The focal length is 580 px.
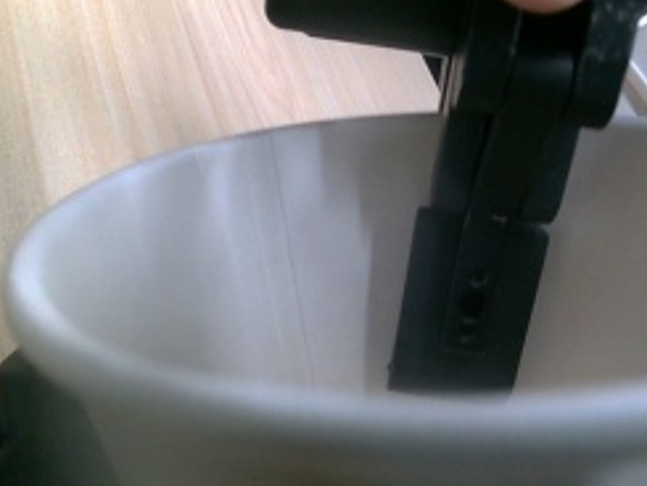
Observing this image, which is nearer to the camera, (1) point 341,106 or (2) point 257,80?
(2) point 257,80

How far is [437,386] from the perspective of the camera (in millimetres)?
94

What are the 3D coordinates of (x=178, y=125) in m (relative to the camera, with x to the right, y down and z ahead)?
(-0.055, -0.045, 0.223)

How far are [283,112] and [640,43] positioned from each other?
173 mm

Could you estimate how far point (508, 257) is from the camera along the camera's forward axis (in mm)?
81

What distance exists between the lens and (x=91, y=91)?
0.196 m

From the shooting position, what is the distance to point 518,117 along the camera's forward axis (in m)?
0.086

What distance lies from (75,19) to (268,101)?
10.2 centimetres

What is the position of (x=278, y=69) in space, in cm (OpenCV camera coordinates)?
(-2.4, -9.6, 32.2)

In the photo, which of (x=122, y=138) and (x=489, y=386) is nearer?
(x=489, y=386)

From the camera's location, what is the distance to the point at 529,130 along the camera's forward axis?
0.087 m

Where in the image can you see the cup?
(246, 246)

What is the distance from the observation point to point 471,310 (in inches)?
3.42

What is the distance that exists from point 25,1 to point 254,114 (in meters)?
0.105

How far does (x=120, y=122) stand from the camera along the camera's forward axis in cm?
19.9

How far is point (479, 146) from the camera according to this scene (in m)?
0.088

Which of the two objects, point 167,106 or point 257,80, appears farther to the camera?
point 257,80
